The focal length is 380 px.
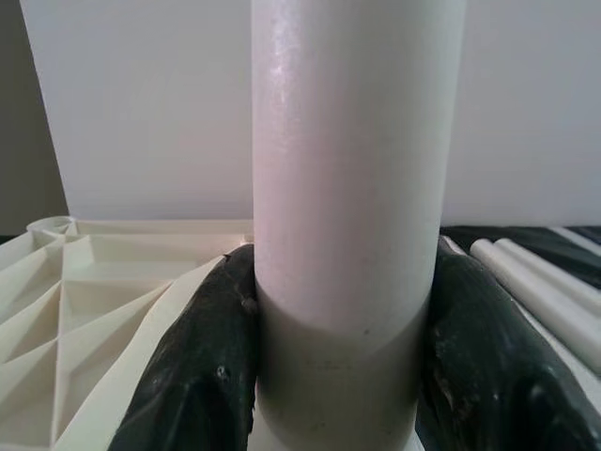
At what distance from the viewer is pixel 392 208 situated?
0.198ft

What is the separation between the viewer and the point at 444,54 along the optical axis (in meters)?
0.059

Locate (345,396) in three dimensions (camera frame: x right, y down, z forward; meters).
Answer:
(0.008, 0.031, 0.068)

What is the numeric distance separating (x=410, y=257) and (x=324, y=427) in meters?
0.036

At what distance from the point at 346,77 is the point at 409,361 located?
0.164 ft

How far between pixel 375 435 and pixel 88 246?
0.442 meters

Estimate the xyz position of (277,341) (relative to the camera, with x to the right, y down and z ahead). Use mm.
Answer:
(-5, 22, 71)

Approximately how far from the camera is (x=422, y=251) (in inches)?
2.54

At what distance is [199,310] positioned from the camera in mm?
65

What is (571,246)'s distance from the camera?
51.8cm

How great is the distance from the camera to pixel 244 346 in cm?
6.4

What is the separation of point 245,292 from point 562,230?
61.4 centimetres

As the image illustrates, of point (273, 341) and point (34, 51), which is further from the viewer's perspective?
point (34, 51)

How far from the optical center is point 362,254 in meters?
0.061

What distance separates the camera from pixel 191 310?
2.62 inches

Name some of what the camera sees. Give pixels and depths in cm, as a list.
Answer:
- leg [348, 189]: 5.9 cm

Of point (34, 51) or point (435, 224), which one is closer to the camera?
point (435, 224)
